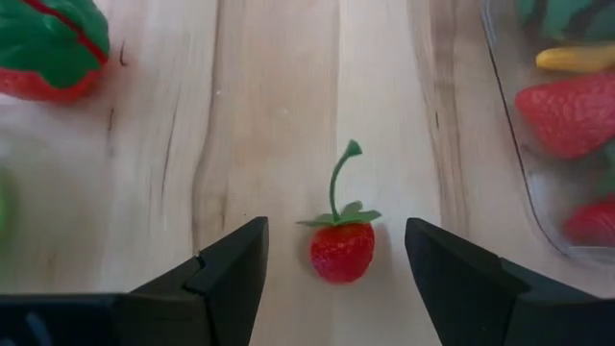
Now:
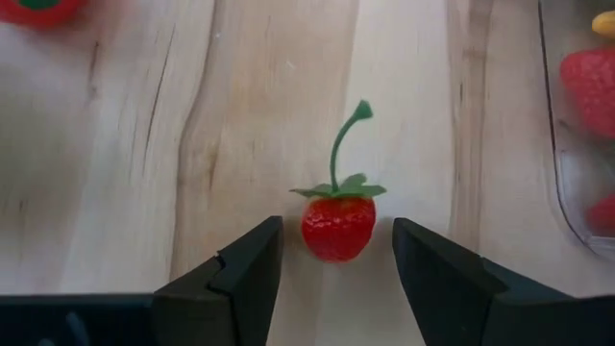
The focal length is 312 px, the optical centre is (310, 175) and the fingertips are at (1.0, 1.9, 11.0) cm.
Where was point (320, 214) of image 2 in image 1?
[325, 241]
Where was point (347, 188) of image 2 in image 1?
[346, 216]
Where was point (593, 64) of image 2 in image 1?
[542, 99]
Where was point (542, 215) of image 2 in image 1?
[522, 230]
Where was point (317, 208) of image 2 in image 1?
[322, 236]
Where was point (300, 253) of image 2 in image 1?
[310, 278]
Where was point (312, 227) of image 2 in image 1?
[319, 253]
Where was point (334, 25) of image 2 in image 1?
[320, 73]
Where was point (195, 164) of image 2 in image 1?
[207, 207]
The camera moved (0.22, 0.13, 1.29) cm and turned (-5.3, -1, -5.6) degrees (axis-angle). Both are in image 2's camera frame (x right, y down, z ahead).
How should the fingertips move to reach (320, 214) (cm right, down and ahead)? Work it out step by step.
In image 1: (325, 241)
Lens distortion: small
With the camera's turn undone = (325, 241) rotated by (5.3, 1, 5.6) degrees = (325, 213)
Shift in x = 325 − 320 = 5 px, too small to triangulate
Estimated depth ≈ 9.5 cm
Right of the camera = (x − centre x) × depth / focal length = (320 − 310) × 9.5 / 312 = 0.3 cm
Down from the camera = (y − centre y) × depth / focal length = (214 − 175) × 9.5 / 312 = 1.2 cm
Offset = (right, down, depth) − fingertips = (0.3, 1.2, 9.5) − (1.0, 1.9, 11.0) = (-0.7, -0.7, -1.5) cm
Would the fingertips close on that exact spot? maybe
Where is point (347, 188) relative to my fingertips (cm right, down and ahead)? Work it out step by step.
In image 1: (346, 216)
Lens distortion: small
With the camera's turn undone = (346, 216) rotated by (5.3, 1, 5.6) degrees = (348, 191)
Shift in y = 191 − 188 = 3 px, too small to triangulate
Estimated depth ≈ 11.4 cm
Right of the camera = (x − centre x) × depth / focal length = (347 − 310) × 11.4 / 312 = 1.4 cm
Down from the camera = (y − centre y) × depth / focal length = (188 − 175) × 11.4 / 312 = 0.5 cm
Offset = (right, down, depth) − fingertips = (1.4, 0.5, 11.4) − (1.0, 1.9, 11.0) = (0.4, -1.4, 0.4) cm
Would the fingertips close on that exact spot? maybe
